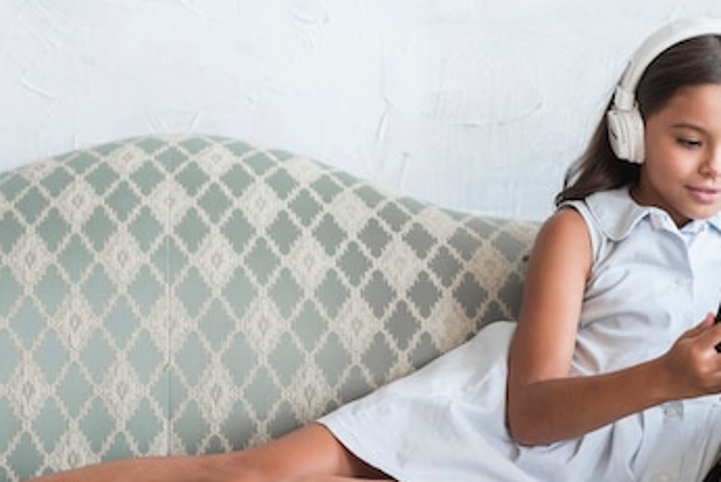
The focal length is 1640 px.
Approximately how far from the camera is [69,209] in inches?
109

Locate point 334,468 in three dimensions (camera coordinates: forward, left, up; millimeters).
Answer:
(2456, 39, -339)

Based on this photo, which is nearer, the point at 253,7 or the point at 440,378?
the point at 440,378

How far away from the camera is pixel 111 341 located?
106 inches

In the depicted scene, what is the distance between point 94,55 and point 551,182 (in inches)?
34.1

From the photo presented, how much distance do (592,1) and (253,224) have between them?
2.46 ft

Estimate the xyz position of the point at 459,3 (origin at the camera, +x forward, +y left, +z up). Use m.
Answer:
(2.96, -0.18, 0.43)

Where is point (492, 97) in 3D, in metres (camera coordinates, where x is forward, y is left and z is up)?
(2.97, -0.24, 0.26)

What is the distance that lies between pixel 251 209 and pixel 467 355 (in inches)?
18.2

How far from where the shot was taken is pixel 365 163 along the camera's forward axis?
2982mm

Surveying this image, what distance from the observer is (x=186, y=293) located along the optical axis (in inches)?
107

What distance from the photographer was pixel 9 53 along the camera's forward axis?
9.86 ft

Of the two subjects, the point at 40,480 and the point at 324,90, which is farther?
the point at 324,90

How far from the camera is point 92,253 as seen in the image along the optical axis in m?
2.74

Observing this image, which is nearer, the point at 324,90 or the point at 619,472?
the point at 619,472

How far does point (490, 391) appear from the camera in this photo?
247 cm

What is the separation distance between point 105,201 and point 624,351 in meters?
0.92

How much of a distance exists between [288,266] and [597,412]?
67 cm

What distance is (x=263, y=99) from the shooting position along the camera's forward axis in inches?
118

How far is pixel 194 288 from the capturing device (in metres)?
2.72

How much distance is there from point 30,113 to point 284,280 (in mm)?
639
